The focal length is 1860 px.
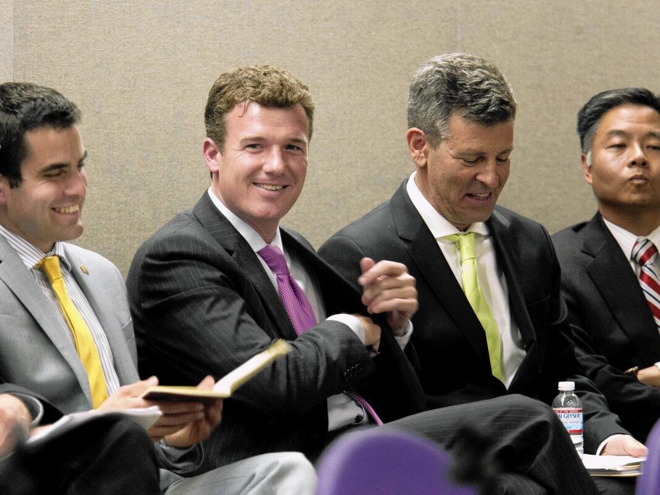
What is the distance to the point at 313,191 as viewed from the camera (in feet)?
25.4

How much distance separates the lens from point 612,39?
9057mm

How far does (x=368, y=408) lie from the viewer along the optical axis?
534 cm

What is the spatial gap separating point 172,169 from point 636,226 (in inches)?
76.0

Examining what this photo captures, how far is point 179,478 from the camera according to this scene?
4786 millimetres

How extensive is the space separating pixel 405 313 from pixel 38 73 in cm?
197

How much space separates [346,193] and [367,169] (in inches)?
6.2

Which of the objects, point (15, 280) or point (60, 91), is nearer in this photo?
point (15, 280)

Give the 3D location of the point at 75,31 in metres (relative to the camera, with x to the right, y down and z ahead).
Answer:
(-0.93, -0.79, 6.82)

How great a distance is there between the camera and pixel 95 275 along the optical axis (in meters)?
5.21

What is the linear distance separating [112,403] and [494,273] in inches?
98.2

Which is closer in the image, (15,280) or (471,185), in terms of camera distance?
(15,280)

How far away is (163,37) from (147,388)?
10.3 feet

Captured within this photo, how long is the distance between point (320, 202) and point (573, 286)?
1149 millimetres

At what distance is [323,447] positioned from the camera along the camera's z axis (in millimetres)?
5027

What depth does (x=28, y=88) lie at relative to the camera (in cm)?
502

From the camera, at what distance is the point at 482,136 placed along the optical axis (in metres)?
6.17

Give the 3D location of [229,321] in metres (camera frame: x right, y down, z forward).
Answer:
(-0.26, 0.19, 4.76)

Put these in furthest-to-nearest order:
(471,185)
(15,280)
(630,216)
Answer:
(630,216) > (471,185) > (15,280)

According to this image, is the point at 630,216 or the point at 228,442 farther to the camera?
the point at 630,216

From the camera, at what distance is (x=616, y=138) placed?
305 inches

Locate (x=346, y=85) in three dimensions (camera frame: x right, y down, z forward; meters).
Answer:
(0.07, -0.68, 7.83)

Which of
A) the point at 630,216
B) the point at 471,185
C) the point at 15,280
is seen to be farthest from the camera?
the point at 630,216
